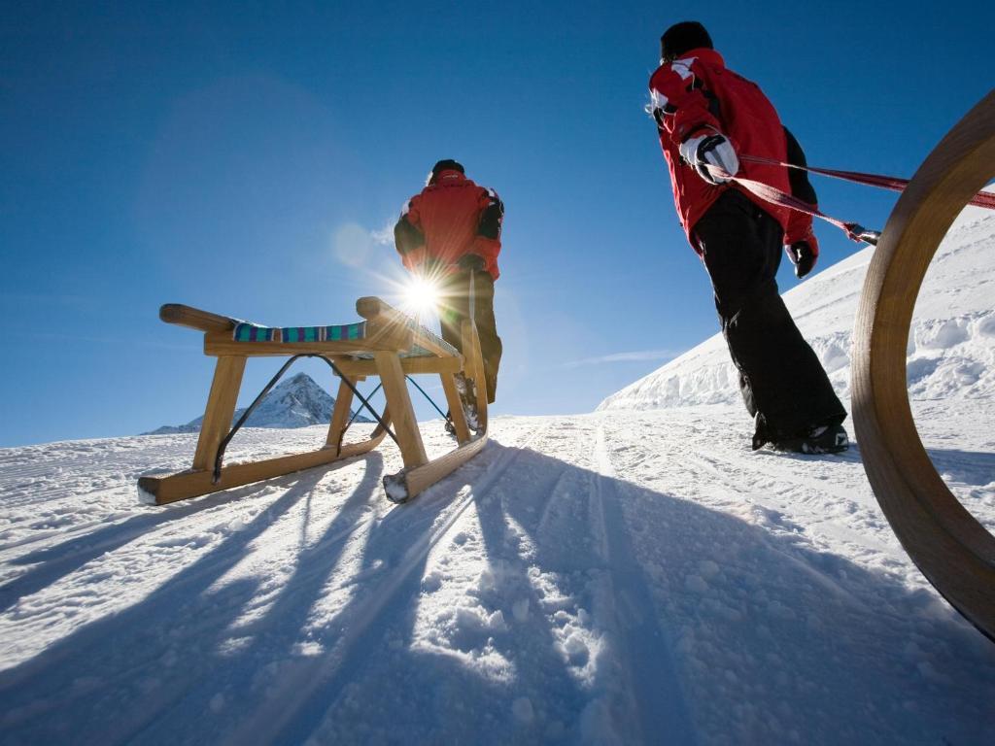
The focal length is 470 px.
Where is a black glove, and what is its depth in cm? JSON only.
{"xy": [710, 156], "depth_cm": 165.4}
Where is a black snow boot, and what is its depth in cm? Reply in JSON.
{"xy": [817, 441], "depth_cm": 167.2}
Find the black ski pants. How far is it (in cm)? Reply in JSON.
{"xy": [762, 322], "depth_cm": 177.7}
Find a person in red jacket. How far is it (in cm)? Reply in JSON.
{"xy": [744, 233], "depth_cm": 184.2}
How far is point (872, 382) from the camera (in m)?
0.670
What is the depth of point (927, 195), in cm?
63.1
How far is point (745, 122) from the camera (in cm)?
191.2
